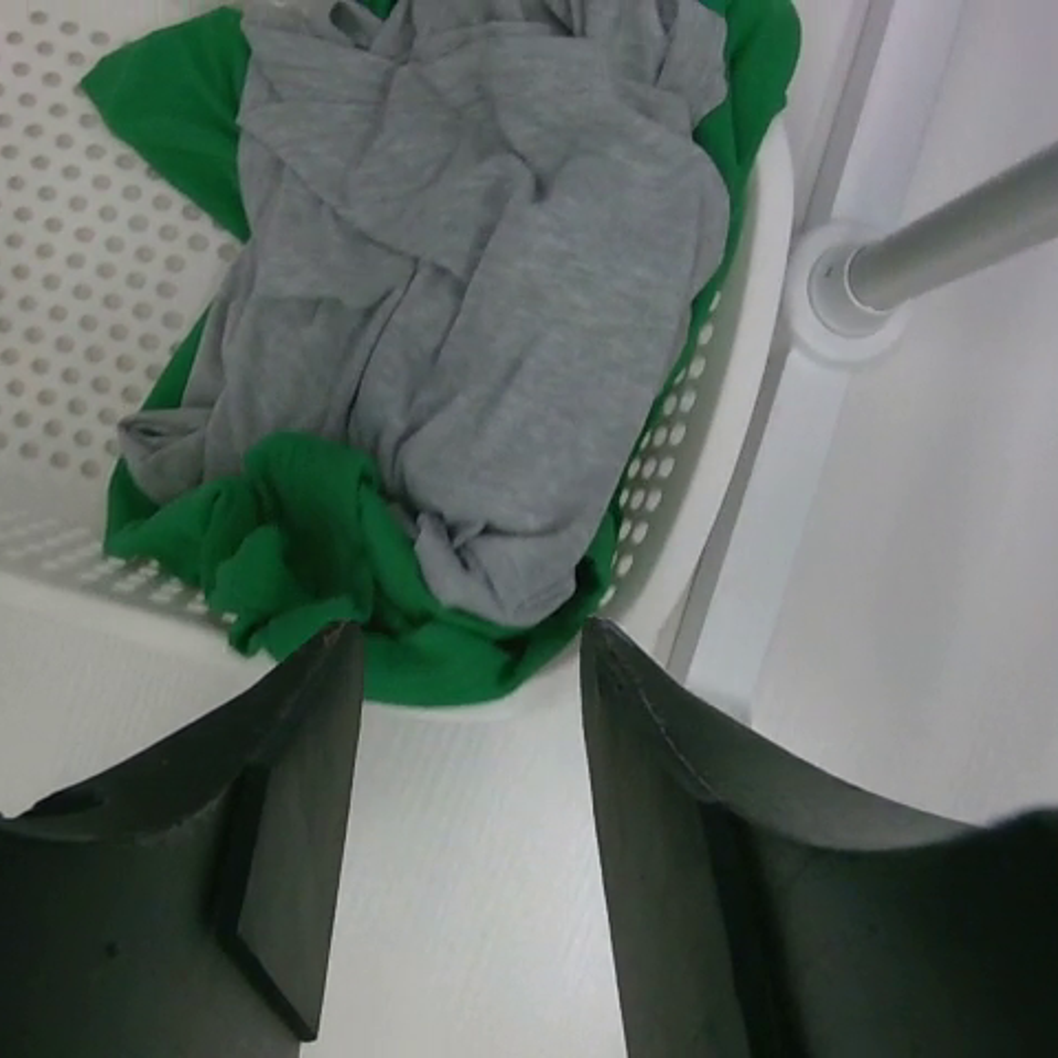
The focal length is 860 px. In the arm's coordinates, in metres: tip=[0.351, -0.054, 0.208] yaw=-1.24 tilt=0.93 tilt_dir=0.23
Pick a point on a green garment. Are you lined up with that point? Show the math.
Green garment: at (292, 545)
Going straight down, the gripper lands at: (428, 615)
Error right in the picture ~ -0.041 m
Error up in the picture ~ 0.020 m
Picture right, in the arm's axes = (cos(yaw), sin(yaw)) = (cos(-1.24), sin(-1.24)) = (0.325, -0.946)
Picture up, in the arm's axes = (-sin(yaw), cos(yaw)) = (0.946, 0.325)
Move = error right * picture right + error up * picture up = -0.041 * (0.325, -0.946) + 0.020 * (0.946, 0.325) = (0.006, 0.045) m
Target = tip + move = (0.351, -0.054) + (0.006, 0.045) = (0.357, -0.009) m
Distance to move = sqrt(0.006**2 + 0.045**2) = 0.045 m
Lined up (within 0.02 m)? 0.045 >= 0.02, so no
